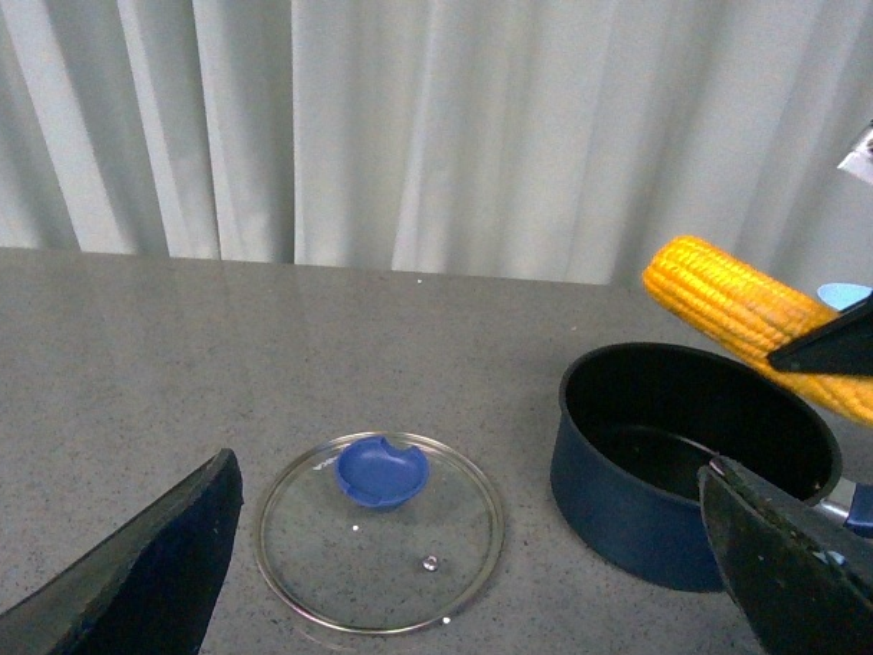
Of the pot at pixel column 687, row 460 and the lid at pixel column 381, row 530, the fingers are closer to the lid.
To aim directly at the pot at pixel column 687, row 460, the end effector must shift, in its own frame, down.
